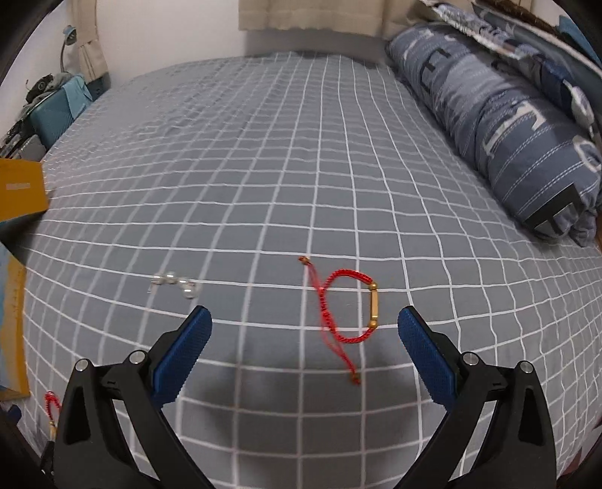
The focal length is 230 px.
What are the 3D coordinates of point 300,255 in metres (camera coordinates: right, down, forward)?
(-0.007, 0.011, 0.229)

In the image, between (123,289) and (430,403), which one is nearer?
(430,403)

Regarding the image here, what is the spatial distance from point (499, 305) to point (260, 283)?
262mm

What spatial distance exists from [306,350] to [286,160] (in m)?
0.279

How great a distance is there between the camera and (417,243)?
24.3 cm

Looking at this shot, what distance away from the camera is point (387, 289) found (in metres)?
0.208

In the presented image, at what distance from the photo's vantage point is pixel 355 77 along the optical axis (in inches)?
24.28

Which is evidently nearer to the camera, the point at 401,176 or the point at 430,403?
the point at 430,403

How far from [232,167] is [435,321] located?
1.091 ft

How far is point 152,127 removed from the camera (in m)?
0.438

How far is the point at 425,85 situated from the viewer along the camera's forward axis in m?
0.472

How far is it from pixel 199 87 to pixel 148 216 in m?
0.623

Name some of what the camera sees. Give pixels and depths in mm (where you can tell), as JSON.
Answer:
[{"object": "pearls", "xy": [189, 289], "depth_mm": 195}, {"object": "pillow", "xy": [508, 124]}, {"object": "box", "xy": [19, 192]}]

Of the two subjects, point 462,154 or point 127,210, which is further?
point 462,154

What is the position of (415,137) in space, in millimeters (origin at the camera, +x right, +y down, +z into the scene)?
(241, -240, 439)

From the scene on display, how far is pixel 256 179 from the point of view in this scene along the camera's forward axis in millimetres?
307

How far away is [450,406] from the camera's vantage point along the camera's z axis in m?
0.052

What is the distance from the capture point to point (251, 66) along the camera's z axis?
0.654 metres
